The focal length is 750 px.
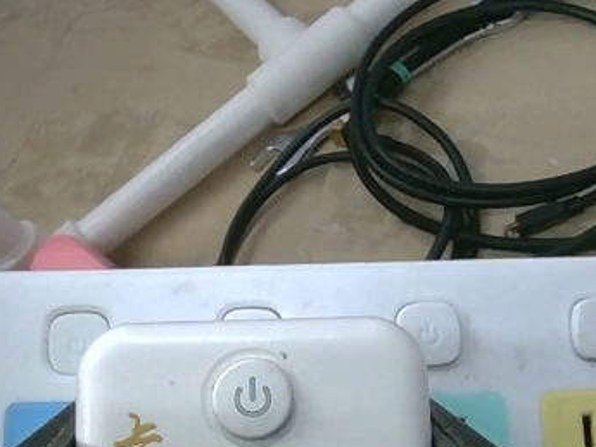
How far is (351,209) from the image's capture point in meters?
0.378

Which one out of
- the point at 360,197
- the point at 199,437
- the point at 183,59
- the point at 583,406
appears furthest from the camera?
the point at 183,59

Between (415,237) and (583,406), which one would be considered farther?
(415,237)

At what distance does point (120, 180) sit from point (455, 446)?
0.397 m

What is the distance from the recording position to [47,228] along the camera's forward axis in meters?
0.485

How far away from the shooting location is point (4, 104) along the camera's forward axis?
2.022 ft

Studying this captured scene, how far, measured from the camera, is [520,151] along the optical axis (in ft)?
1.158

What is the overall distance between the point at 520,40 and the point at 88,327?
295mm

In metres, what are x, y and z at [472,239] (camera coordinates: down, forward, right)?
(0.007, 0.322, 0.074)

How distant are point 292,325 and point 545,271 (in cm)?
8.6

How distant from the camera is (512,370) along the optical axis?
172mm

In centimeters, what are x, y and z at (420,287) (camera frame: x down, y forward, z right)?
(1.5, 17.8, 2.9)

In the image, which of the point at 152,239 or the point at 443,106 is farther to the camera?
the point at 152,239

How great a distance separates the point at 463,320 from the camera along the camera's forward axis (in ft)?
0.576

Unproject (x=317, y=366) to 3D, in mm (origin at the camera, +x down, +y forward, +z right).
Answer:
(22, 113, 3)

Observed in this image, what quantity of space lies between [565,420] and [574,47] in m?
0.254

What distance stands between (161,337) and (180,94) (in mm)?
408

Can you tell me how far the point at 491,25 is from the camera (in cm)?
40.4

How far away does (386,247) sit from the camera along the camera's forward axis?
13.94 inches

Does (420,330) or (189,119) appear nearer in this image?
(420,330)

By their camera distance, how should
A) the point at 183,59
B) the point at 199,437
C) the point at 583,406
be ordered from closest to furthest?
1. the point at 199,437
2. the point at 583,406
3. the point at 183,59

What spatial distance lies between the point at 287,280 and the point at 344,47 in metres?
0.263

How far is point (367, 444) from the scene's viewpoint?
110 millimetres
